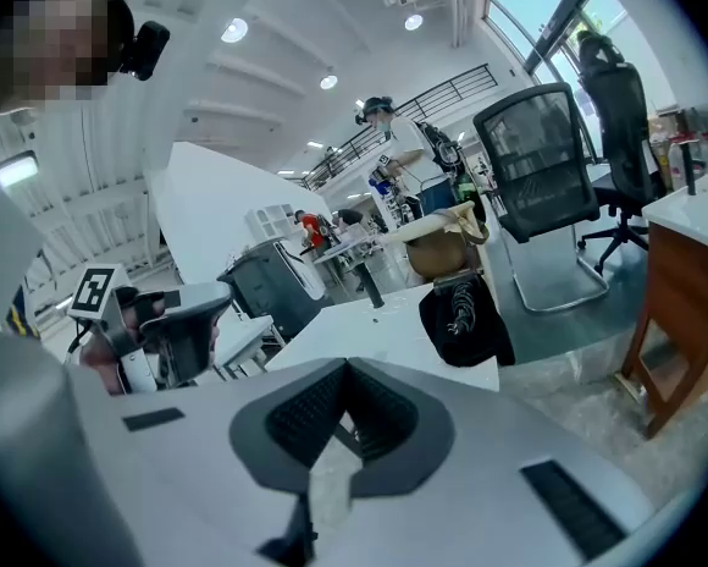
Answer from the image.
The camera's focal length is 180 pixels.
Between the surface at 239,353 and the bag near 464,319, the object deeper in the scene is the surface at 239,353.
